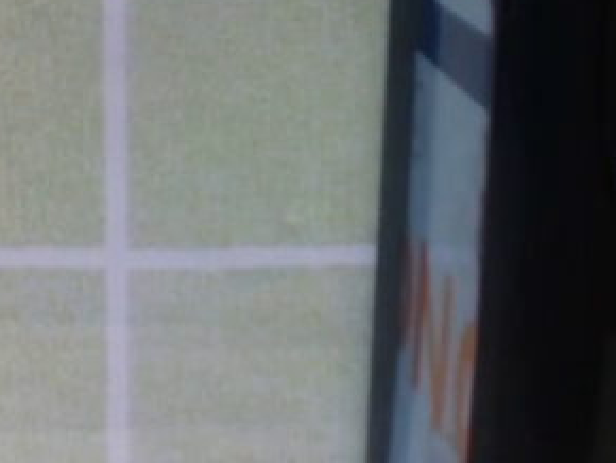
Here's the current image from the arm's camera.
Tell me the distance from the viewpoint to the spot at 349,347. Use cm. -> 17 centimetres
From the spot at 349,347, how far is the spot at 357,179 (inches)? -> 1 inch
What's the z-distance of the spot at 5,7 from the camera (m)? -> 0.15 metres
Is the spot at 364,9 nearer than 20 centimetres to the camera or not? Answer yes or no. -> Yes
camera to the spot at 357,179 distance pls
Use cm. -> 16 centimetres
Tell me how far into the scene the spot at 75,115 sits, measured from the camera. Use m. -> 0.15 metres
